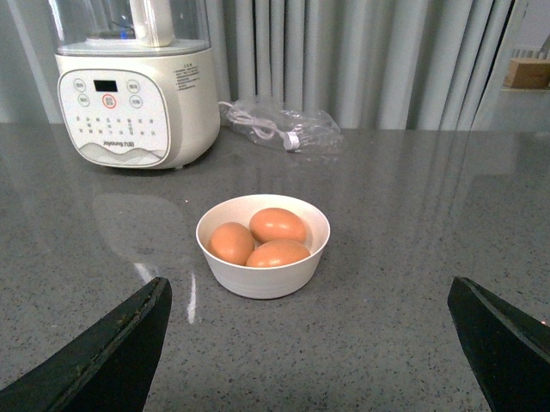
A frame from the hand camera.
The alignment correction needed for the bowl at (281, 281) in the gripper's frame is 0.004 m to the left and 0.114 m down.
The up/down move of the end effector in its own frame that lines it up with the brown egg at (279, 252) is 0.100 m down.
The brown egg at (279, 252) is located 0.178 m from the end effector's fingertips.
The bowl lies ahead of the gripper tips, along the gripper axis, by 0.130 m.
